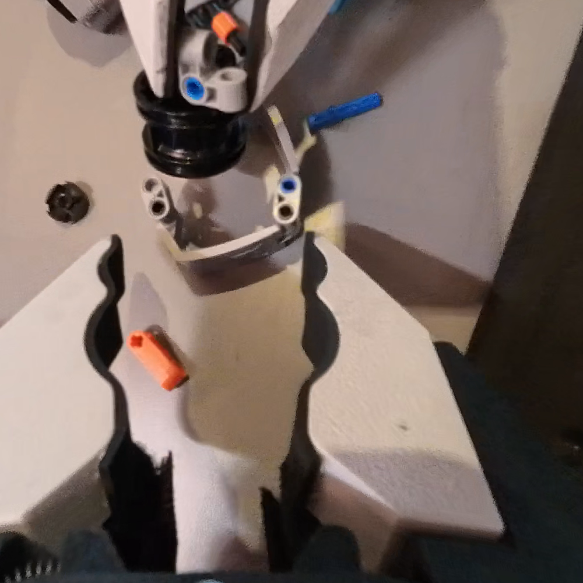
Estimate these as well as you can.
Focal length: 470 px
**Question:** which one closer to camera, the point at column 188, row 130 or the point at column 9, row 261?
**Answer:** The point at column 188, row 130

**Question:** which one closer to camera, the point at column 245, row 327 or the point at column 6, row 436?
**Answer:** The point at column 6, row 436

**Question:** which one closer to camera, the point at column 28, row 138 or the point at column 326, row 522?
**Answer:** The point at column 326, row 522

